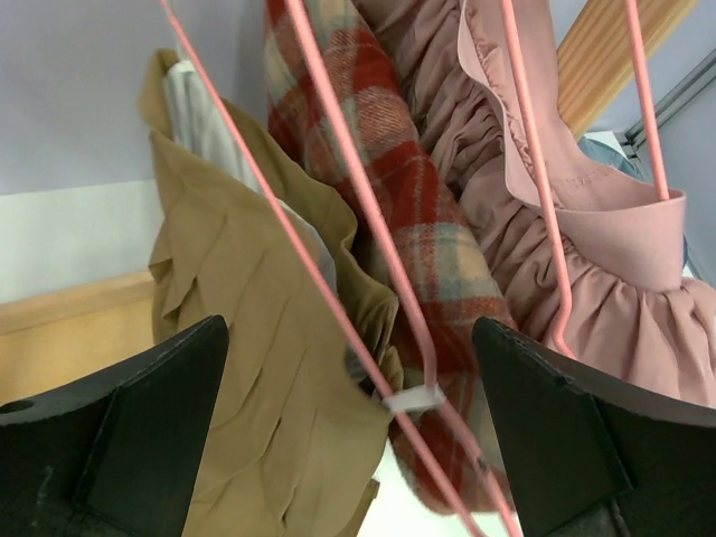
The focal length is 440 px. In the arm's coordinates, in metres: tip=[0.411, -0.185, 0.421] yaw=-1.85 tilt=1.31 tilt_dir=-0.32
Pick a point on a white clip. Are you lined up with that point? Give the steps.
White clip: at (410, 398)
Where the gripper would land if lowered straight down: (328, 378)
Gap right in the picture ≈ 0.029 m
Gap up in the picture ≈ -0.015 m
Picture right, in the arm's axes = (cos(yaw), sin(yaw)) = (cos(-1.85), sin(-1.85)) = (-0.276, -0.961)
Picture up, in the arm's axes = (-sin(yaw), cos(yaw)) = (0.961, -0.276)
Move = gap right × picture right + gap up × picture up = 0.029 × (-0.276, -0.961) + (-0.015) × (0.961, -0.276) = (-0.022, -0.024) m
New position = tip + move = (0.411, -0.185) + (-0.022, -0.024) = (0.389, -0.209) m
Length of the move = √((-0.022)² + (-0.024)²) = 0.033 m
Lined up (within 0.02 m)? 0.033 ≥ 0.02, so no
